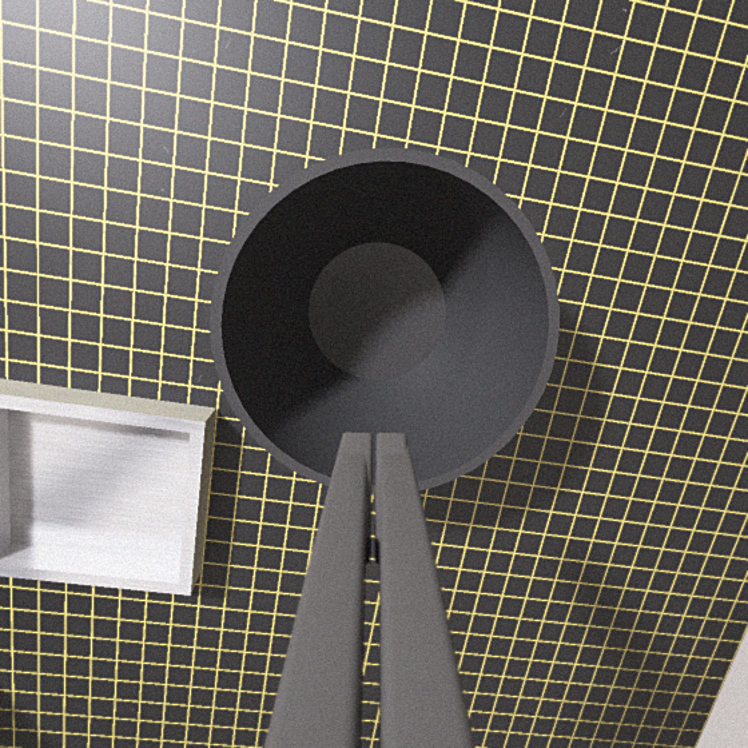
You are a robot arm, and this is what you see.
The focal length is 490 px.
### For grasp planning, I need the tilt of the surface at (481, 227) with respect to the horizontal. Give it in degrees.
71

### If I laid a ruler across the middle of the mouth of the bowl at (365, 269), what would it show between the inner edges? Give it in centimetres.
13.1

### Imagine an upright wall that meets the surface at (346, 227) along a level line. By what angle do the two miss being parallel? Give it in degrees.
34

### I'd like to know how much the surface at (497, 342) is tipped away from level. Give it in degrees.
66

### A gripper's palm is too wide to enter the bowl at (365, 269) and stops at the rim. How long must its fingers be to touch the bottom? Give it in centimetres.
6.8

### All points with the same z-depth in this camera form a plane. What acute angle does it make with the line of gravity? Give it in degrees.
75

